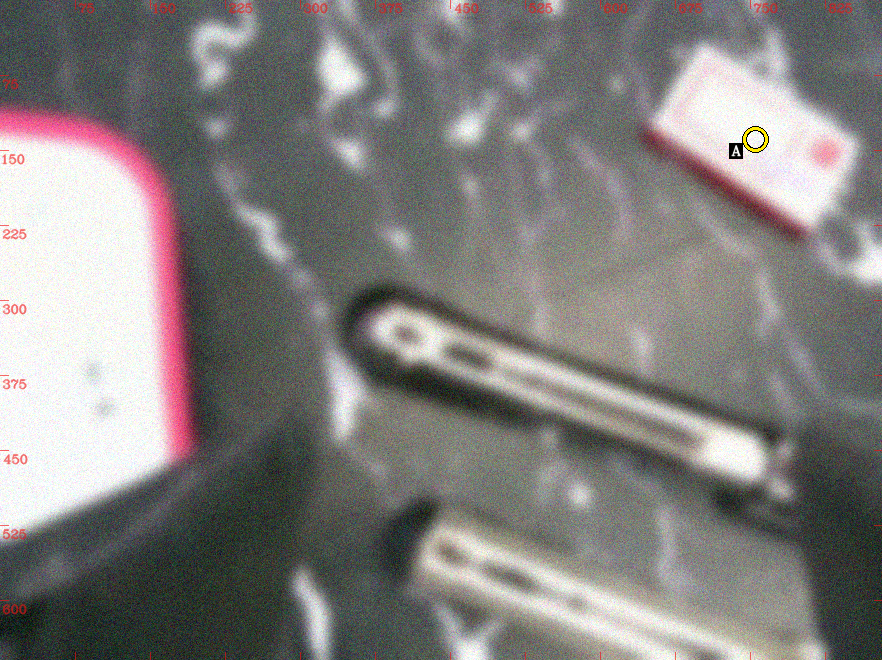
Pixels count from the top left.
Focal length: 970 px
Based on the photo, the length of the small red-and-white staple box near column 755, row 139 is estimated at three inches.
